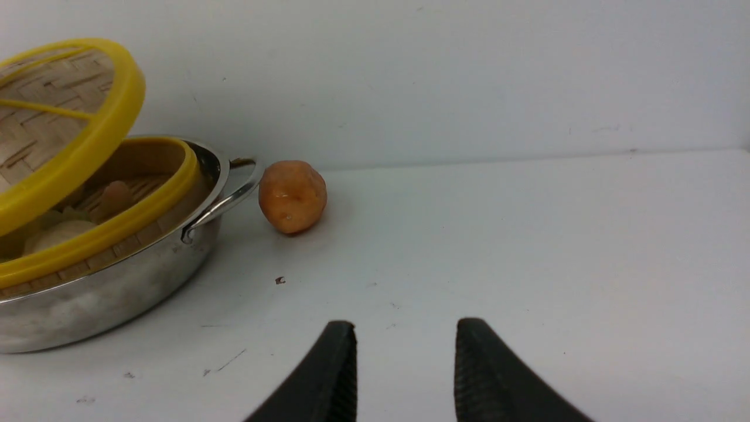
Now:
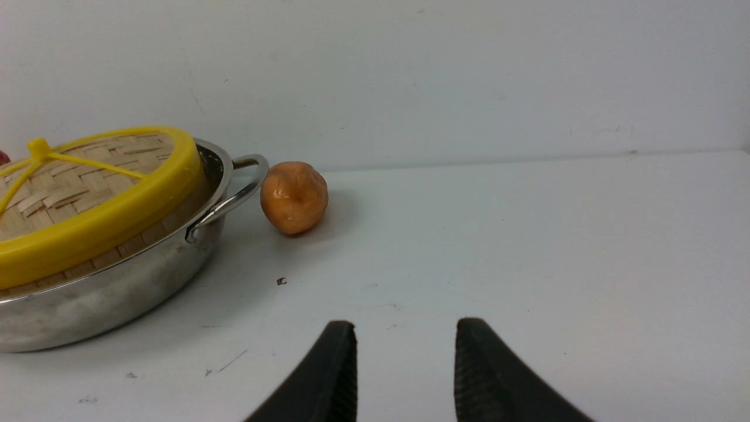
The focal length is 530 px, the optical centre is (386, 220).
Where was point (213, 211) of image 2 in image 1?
[209, 211]
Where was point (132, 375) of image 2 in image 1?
[130, 375]
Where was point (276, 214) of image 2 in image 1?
[275, 213]
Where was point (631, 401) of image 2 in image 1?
[633, 400]
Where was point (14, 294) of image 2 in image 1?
[8, 295]
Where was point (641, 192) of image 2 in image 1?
[642, 190]
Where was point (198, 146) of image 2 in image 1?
[195, 146]
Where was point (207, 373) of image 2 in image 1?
[204, 373]
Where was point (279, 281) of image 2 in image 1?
[277, 280]
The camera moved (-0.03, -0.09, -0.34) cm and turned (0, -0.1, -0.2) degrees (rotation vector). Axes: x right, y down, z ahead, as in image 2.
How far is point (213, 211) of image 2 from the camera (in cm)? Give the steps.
Match in image 1: (209, 211)
Lens distortion: small
With the camera's turn undone = (209, 211) rotated by (0, 0.1, 0.2) degrees = (210, 210)
Shift in x = 210 - 213 = -3 px, too small to triangulate
Estimated depth ~ 39.5 cm
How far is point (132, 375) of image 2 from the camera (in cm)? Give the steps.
Match in image 1: (130, 375)
Lens distortion: small
With the camera's turn undone = (130, 375) rotated by (0, 0.1, 0.2) degrees = (131, 374)
Shift in x = 131 - 132 = -1 px, too small to triangulate
Estimated depth ~ 35.6 cm
